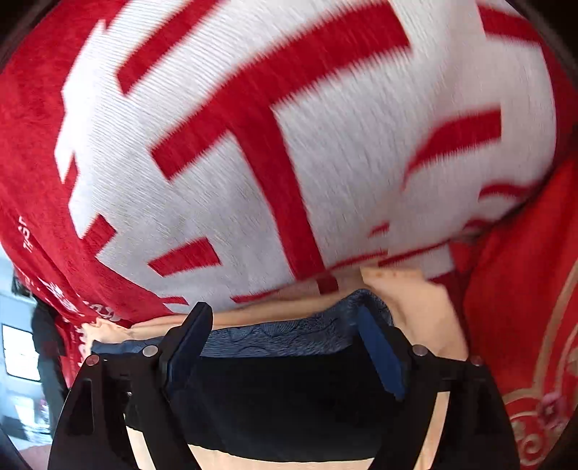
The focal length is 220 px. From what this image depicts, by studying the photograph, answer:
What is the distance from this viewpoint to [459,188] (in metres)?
0.094

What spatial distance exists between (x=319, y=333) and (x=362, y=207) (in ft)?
0.391

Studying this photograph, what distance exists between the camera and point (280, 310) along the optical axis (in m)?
0.206

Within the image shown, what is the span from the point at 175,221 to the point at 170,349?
7.3 centimetres

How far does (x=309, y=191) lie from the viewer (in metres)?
0.100

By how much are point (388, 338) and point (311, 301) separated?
11.7 cm

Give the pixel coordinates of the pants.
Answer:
[282,405]

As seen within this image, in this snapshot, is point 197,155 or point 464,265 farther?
point 464,265

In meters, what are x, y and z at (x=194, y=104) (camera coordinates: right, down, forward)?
(-0.034, -0.054, 0.067)

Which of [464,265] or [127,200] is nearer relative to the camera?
[127,200]

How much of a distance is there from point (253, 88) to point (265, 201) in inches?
2.14

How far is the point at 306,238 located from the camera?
127mm

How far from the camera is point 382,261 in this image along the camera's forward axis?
0.514 feet

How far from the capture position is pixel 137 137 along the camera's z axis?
2.96 inches

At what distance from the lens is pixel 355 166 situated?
0.089 metres

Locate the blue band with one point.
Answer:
[285,336]

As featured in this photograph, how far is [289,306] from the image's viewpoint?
0.202 meters

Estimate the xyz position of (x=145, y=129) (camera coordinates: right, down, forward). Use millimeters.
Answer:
(-60, -51, 73)

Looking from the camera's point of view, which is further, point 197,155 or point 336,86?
point 197,155
